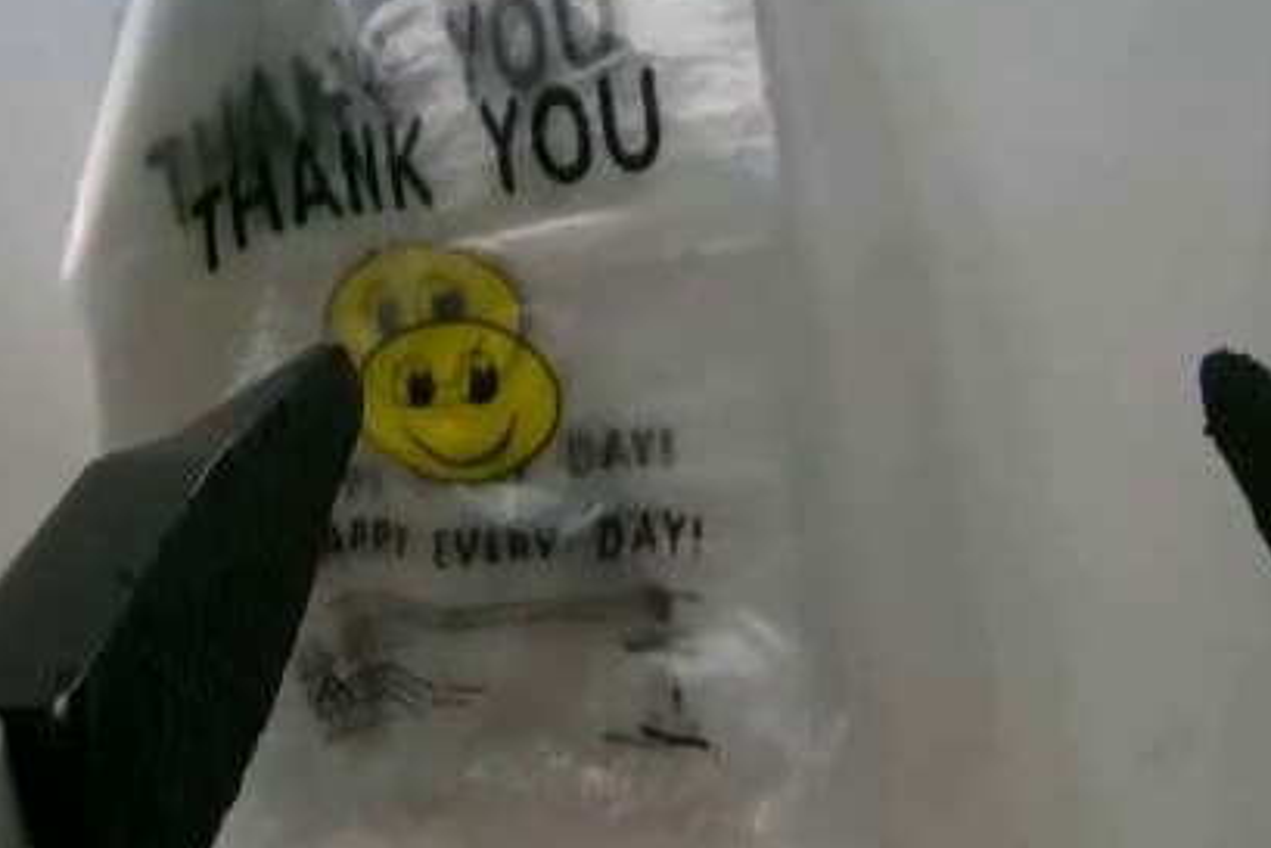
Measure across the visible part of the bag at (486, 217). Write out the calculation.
Actual size ≈ 27.1 cm
Edges: (70, 252), (776, 193)
Size in pixels = sqrt((776 - 70)^2 + (252 - 193)^2) = 708 px
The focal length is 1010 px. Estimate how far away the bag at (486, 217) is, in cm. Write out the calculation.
Distance from the camera = focal length * actual size / size in pixels = 1010 * 27.1 / 708 = 38.7 cm
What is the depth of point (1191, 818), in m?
0.519
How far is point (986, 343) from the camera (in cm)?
47.0
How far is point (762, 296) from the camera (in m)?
0.393
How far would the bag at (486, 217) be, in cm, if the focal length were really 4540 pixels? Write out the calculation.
Distance from the camera = focal length * actual size / size in pixels = 4540 * 27.1 / 708 = 173.8 cm
